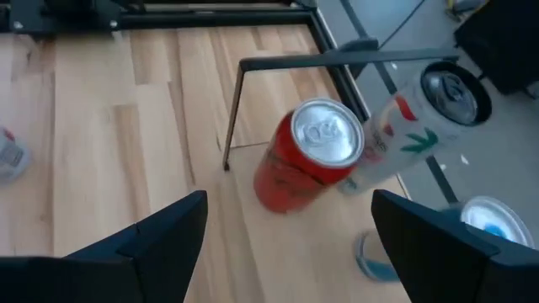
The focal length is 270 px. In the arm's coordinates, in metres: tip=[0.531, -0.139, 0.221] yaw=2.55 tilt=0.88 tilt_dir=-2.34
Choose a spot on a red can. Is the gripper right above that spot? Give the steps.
Red can: at (313, 151)
Going straight down, the gripper lands at: (235, 264)
Gap right in the image ≈ 0.031 m
Gap up in the image ≈ 0.052 m
Image right, in the arm's axes = (cos(yaw), sin(yaw)) = (cos(2.55), sin(2.55)) = (-0.830, 0.558)
Image up, in the arm's axes = (-sin(yaw), cos(yaw)) = (-0.558, -0.830)
Move = gap right * image right + gap up * image up = 0.031 * (-0.830, 0.558) + 0.052 * (-0.558, -0.830) = (-0.055, -0.026) m
Target = tip + move = (0.531, -0.139) + (-0.055, -0.026) = (0.476, -0.165) m
Length of the move = sqrt((-0.055)^2 + (-0.026)^2) = 0.061 m
Lined up (within 0.02 m)? 0.061 >= 0.02, so no
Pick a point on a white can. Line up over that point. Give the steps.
White can: at (440, 105)
Going straight down, the gripper lands at: (235, 264)
Gap right in the image ≈ 0.110 m
Gap up in the image ≈ 0.078 m
Image right, in the arm's axes = (cos(yaw), sin(yaw)) = (cos(2.55), sin(2.55)) = (-0.830, 0.558)
Image up, in the arm's axes = (-sin(yaw), cos(yaw)) = (-0.558, -0.830)
Move = gap right * image right + gap up * image up = 0.110 * (-0.830, 0.558) + 0.078 * (-0.558, -0.830) = (-0.135, -0.003) m
Target = tip + move = (0.531, -0.139) + (-0.135, -0.003) = (0.396, -0.142) m
Length of the move = sqrt((-0.135)^2 + (-0.003)^2) = 0.135 m
Lined up already (within 0.02 m)? 0.135 >= 0.02, so no
